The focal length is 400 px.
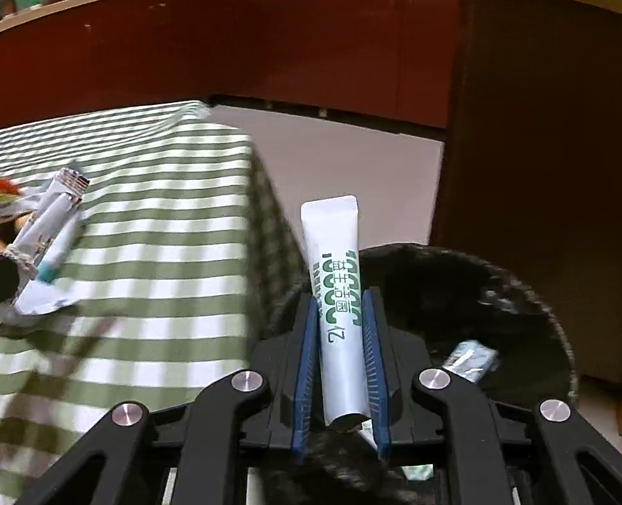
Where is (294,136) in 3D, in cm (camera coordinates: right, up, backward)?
(-8.0, 53.3, -175.6)

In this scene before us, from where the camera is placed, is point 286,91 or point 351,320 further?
point 286,91

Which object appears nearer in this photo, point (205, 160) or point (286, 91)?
point (205, 160)

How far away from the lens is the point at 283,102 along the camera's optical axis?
1.91m

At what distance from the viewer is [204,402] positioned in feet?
0.24

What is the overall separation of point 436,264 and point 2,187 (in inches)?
14.79

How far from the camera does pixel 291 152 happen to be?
1.65m

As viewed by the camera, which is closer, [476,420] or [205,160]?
[476,420]

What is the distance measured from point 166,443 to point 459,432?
2.18 inches

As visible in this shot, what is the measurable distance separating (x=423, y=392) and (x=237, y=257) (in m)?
0.17

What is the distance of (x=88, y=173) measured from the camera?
33.8 centimetres

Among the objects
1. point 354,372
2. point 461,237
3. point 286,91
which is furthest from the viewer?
point 286,91

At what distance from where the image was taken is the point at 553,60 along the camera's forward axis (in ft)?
1.28

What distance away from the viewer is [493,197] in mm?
556

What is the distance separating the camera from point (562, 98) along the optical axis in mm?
414

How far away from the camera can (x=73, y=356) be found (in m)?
0.18

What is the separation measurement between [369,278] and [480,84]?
1.078ft

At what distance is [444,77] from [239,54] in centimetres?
104.4

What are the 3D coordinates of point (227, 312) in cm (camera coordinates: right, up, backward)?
(-4.4, -3.2, -20.3)

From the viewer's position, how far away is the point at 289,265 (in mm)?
466

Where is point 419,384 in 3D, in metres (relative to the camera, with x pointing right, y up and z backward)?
(0.022, -0.028, -0.077)

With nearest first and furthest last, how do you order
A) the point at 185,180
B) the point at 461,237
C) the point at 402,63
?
the point at 185,180 < the point at 461,237 < the point at 402,63

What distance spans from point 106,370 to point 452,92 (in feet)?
1.76
